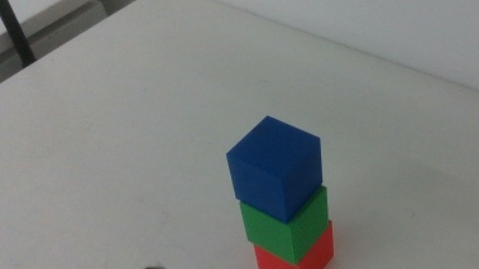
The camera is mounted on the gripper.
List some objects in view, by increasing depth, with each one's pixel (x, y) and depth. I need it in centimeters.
1. blue cube: [274, 169]; 40.3 cm
2. green cube: [288, 241]; 44.3 cm

